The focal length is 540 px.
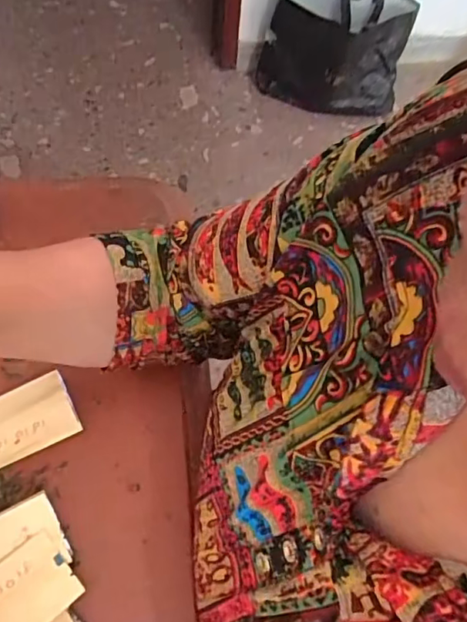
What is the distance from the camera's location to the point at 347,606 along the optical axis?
23.5cm

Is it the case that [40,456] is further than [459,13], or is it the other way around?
[459,13]

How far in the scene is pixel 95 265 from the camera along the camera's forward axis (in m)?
0.345

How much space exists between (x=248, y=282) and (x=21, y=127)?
1.362 metres

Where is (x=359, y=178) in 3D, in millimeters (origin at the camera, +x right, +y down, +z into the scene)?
(58, -61, 248)

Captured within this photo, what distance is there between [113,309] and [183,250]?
6.0cm

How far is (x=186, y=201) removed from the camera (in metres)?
1.392

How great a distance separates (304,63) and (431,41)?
34.2cm

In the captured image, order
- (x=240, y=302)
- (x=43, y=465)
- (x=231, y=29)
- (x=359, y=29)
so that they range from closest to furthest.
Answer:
(x=240, y=302)
(x=43, y=465)
(x=359, y=29)
(x=231, y=29)

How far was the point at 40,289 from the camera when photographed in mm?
300

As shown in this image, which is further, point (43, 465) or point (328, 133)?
point (328, 133)

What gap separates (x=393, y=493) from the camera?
0.222m

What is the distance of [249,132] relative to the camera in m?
1.480

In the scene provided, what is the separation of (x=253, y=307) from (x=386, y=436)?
133 millimetres

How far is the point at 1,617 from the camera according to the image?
34.5cm

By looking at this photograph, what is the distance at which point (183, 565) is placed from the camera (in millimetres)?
393

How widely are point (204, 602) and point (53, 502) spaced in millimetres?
133

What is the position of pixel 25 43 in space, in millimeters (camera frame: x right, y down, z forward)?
(-593, -761, 1518)

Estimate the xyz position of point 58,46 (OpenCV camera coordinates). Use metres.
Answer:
(-0.502, -0.760, 1.536)

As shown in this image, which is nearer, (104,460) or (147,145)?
(104,460)

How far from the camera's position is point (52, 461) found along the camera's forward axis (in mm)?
406

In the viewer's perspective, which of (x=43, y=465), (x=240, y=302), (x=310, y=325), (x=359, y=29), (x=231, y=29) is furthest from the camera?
(x=231, y=29)

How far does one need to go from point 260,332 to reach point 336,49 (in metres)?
1.288
